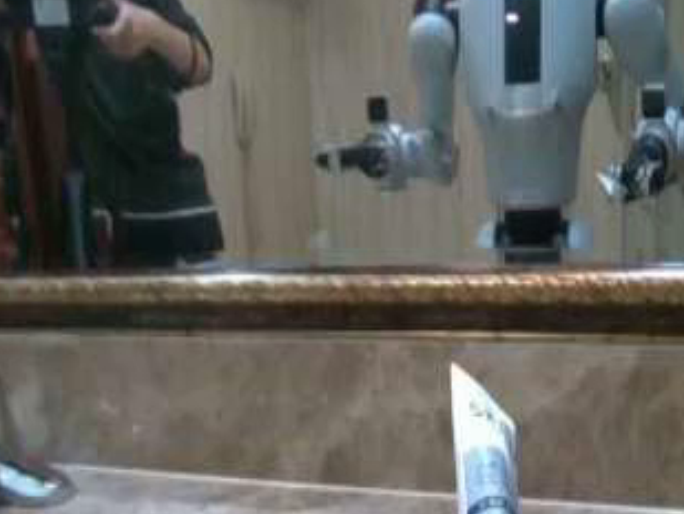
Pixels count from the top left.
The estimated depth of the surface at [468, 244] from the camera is 2.703 meters.
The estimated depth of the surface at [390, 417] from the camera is 0.743 meters.
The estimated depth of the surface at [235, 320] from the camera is 0.806 meters.
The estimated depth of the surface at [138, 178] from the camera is 1.937 meters.
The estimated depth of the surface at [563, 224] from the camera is 1.485 meters.
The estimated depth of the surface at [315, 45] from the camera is 3.177 meters.
